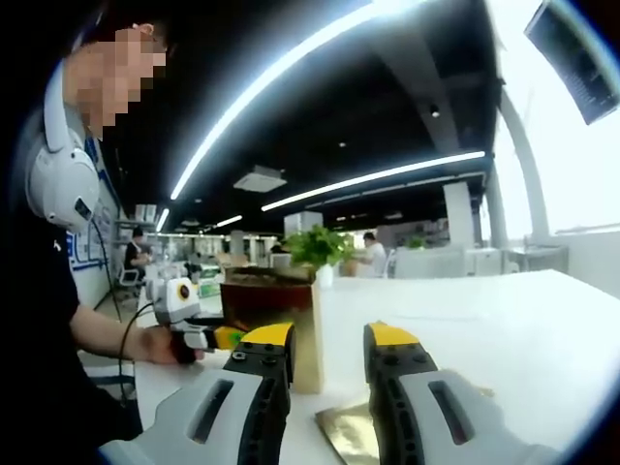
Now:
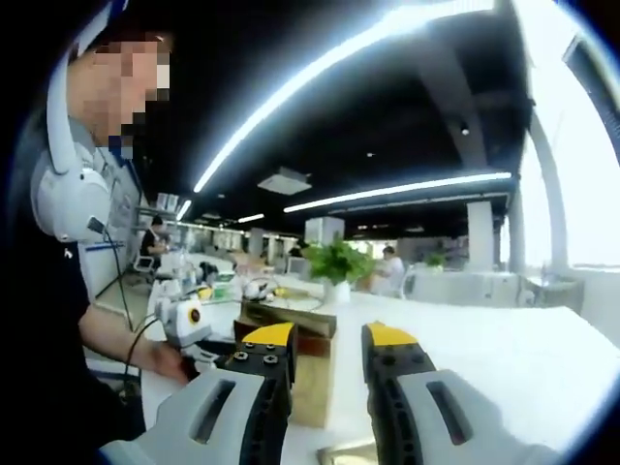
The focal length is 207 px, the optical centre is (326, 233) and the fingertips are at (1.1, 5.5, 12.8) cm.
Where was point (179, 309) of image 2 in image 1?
[169, 285]
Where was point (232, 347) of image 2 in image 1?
[220, 320]
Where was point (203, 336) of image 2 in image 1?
[193, 314]
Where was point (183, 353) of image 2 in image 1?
[173, 328]
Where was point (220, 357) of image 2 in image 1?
[208, 327]
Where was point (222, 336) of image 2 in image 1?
[211, 313]
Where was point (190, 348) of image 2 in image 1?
[180, 323]
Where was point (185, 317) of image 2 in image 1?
[175, 292]
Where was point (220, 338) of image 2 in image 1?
[209, 315]
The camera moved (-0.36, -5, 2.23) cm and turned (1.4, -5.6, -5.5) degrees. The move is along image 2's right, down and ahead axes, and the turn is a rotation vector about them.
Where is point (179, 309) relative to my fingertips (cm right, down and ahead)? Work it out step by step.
In image 1: (169, 285)
Lens distortion: too large to triangulate
Depth by eye ≈ 22.9 cm
Right of the camera ≈ -21.4 cm
Down from the camera ≈ 11.2 cm
Offset = (right, down, depth) − fingertips = (-21.4, 11.2, 22.9) − (1.1, 5.5, 12.8) = (-22.5, 5.7, 10.1) cm
Would the fingertips close on that exact spot? no
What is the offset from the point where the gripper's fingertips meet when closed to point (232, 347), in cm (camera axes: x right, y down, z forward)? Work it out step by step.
In image 1: (220, 320)
Lens distortion: too large to triangulate
Depth by eye ≈ 26.1 cm
Right of the camera ≈ -14.7 cm
Down from the camera ≈ 17.8 cm
Offset = (right, down, depth) − fingertips = (-14.7, 17.8, 26.1) − (1.1, 5.5, 12.8) = (-15.8, 12.3, 13.3) cm
Would the fingertips close on that exact spot? no
